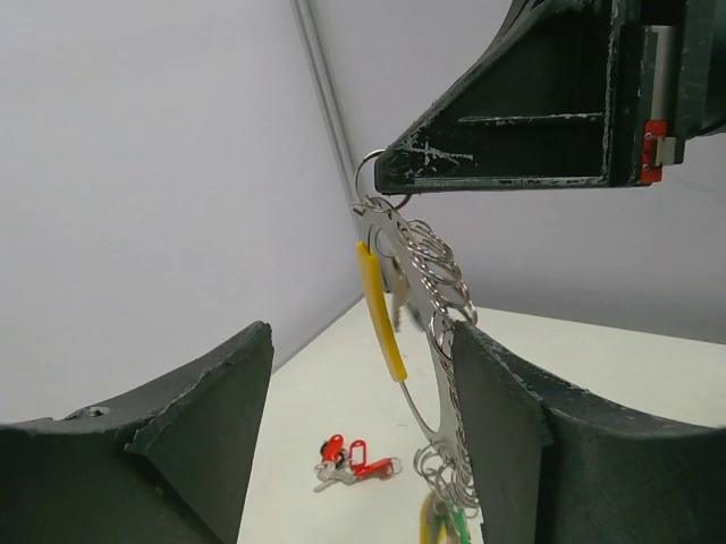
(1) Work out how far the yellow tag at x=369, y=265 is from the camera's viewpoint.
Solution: 18.4 cm
